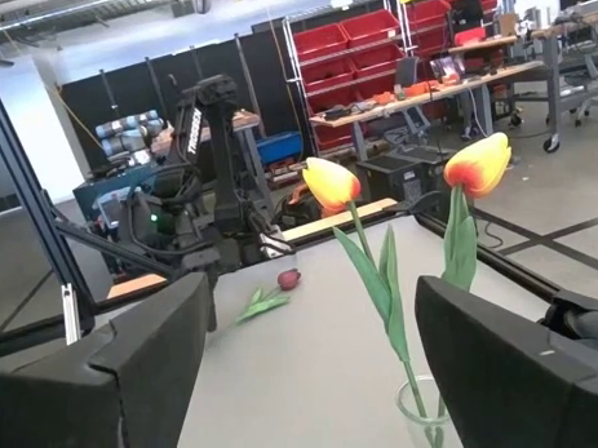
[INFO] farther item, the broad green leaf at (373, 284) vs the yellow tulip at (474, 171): broad green leaf
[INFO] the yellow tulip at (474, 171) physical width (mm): 29
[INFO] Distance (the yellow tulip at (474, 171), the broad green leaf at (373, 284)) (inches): 4.3
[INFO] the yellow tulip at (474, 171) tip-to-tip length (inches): 1.6
